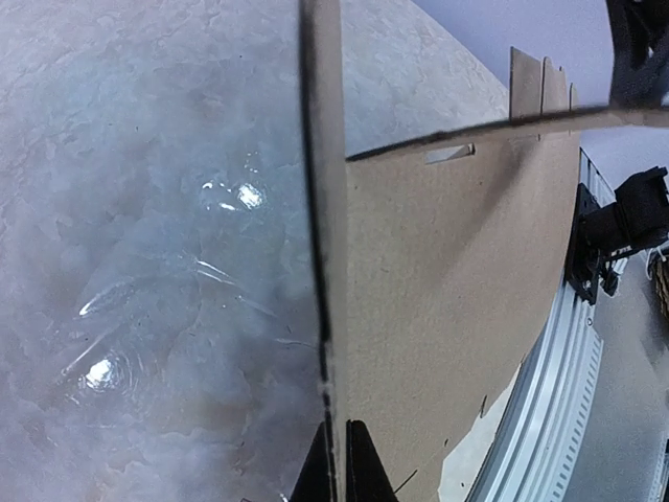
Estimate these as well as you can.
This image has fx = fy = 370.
From where this photo was taken, how far away is the surface at (644, 296)?
507 mm.
Compute the depth of the surface at (33, 383) in camera coordinates.
152 mm.
Which sits in front relative to the camera, the surface at (602, 270) or the surface at (276, 361)?
The surface at (276, 361).
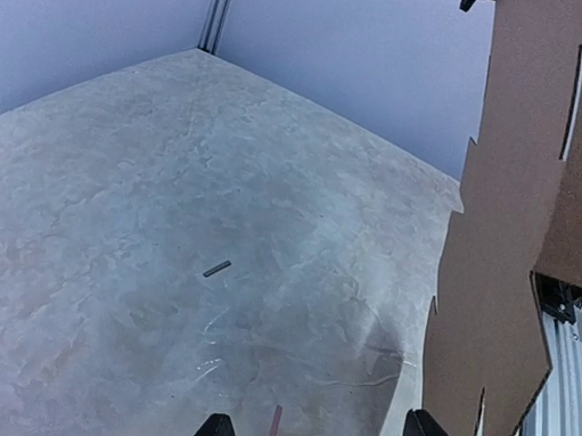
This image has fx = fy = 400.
From where this photo was taken, how far away is the surface at (196, 410)?
256 mm.
Compute the depth of the surface at (104, 306) in camera coordinates.
292 mm.
Which sits in front relative to the camera, the surface at (98, 277) or the surface at (420, 116)?
The surface at (98, 277).
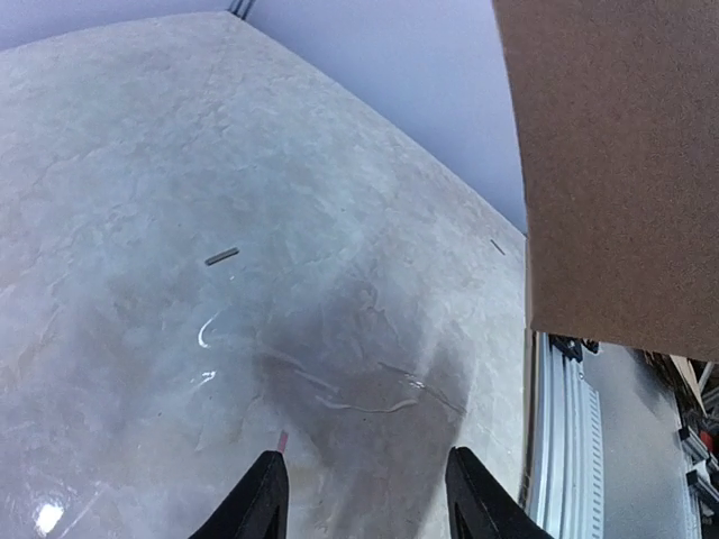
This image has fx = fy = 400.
From where this photo was taken, how far away is the surface at (138, 329)?
219 mm.
Compute the depth of the surface at (235, 182) in camera coordinates.
344 mm.
Which sits in front relative to the camera, the surface at (352, 372) or the surface at (316, 195)?
The surface at (352, 372).
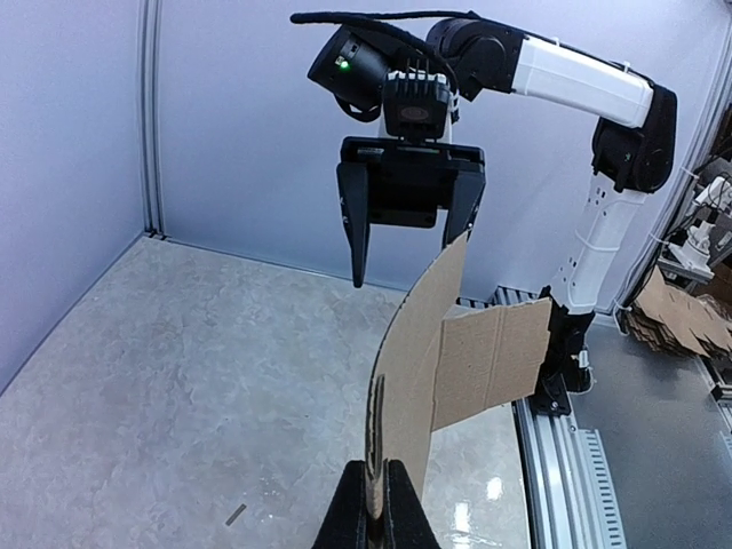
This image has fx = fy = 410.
From where this photo was taken, how far away is the surface at (657, 271)?
918 mm.
Compute the depth of the surface at (579, 392) in camera coordinates.
588 mm.
Which sits in front relative to the camera, the surface at (146, 16) or the surface at (420, 164)?
The surface at (420, 164).
